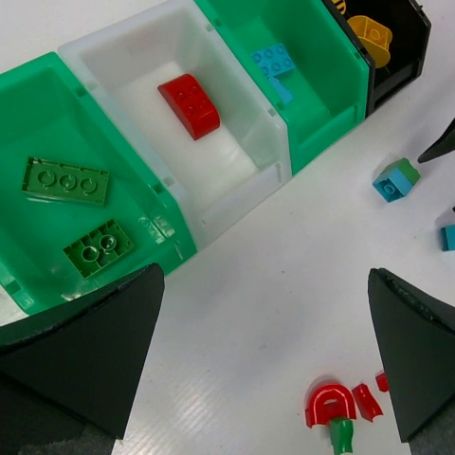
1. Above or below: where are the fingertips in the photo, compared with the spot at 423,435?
above
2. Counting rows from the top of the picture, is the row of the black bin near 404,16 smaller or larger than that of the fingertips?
smaller
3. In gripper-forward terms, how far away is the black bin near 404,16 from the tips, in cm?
roughly 39.1 centimetres
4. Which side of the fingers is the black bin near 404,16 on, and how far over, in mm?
148 millimetres to the right
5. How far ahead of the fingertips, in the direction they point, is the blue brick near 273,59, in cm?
roughly 31.6 centimetres
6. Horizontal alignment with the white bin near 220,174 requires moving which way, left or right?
left
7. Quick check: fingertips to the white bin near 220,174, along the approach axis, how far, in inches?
roughly 7.9 inches
